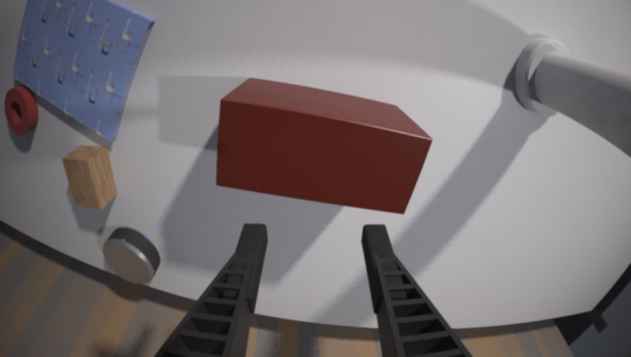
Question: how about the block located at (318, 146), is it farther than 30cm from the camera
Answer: No.

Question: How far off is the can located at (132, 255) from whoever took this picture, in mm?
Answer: 310mm.

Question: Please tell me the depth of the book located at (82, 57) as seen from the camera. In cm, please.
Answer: 21.5cm.

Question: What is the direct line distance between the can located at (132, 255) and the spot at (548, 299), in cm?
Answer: 80.6cm.

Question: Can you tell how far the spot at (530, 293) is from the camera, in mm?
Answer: 435mm.

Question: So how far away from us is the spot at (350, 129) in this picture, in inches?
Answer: 7.0in.

